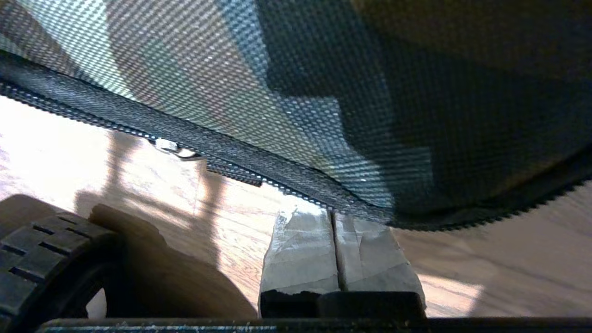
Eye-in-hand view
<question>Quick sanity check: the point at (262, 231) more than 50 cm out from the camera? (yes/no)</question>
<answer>No.</answer>
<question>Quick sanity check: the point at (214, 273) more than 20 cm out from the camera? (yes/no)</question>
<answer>Yes.</answer>
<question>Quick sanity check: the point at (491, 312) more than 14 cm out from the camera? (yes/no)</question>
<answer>Yes.</answer>
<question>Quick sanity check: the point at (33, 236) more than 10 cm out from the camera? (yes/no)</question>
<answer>Yes.</answer>
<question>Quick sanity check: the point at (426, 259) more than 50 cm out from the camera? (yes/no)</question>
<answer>No.</answer>
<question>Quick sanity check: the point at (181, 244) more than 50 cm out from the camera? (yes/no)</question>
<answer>No.</answer>
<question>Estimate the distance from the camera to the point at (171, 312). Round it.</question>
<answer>It's 38 cm away.</answer>
